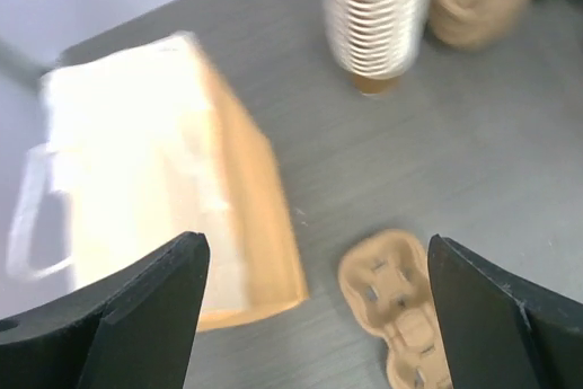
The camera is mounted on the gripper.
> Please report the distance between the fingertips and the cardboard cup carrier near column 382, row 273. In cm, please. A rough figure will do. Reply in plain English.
Straight-line range from the fingertips to the cardboard cup carrier near column 382, row 273: 40 centimetres.
